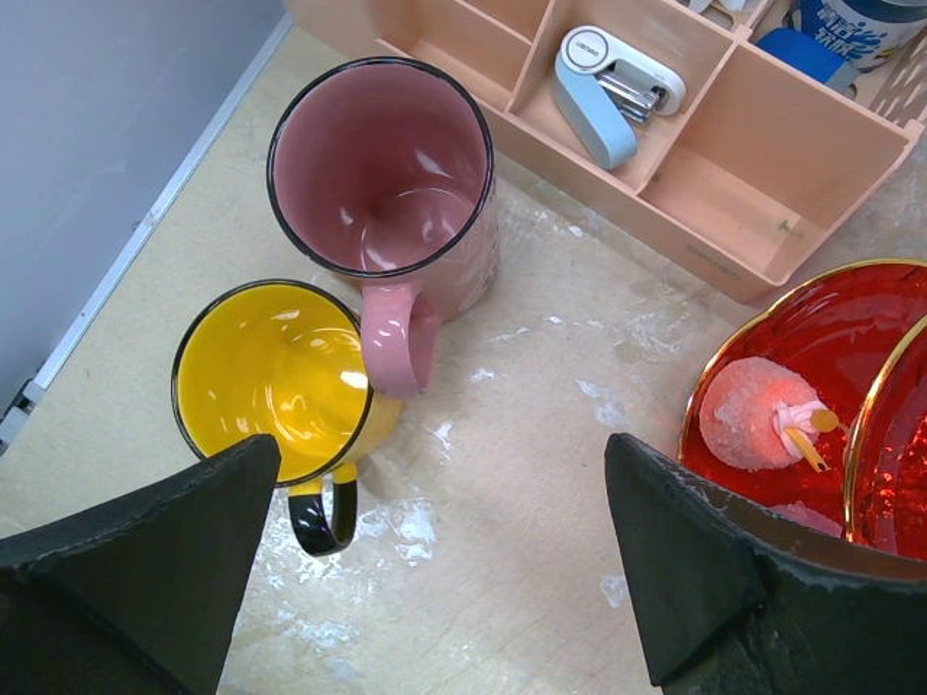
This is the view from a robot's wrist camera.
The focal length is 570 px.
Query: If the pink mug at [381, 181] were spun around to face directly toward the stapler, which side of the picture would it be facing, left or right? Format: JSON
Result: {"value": "right"}
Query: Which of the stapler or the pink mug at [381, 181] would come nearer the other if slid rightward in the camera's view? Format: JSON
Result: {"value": "the pink mug"}
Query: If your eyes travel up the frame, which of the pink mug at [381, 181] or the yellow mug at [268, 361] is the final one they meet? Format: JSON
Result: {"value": "the pink mug"}
